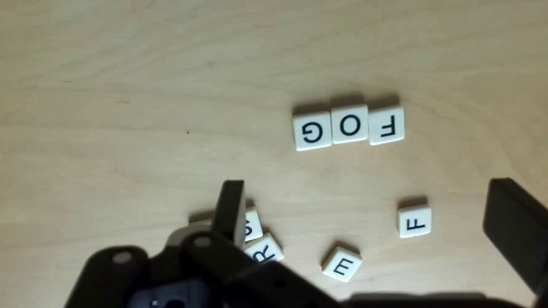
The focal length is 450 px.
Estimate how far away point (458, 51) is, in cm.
22.2
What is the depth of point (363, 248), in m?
0.267
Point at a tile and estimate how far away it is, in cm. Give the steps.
Position in the image: (385, 119)
Endpoints: (369, 128), (403, 123)
Span in pixels = sqrt((403 - 369)**2 + (128 - 123)**2) = 34 px
Physical span ~ 1.8 cm
Distance = focal length * physical span / span in pixels = 450 * 1.8 / 34 = 23.8 cm
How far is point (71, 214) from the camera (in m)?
0.230
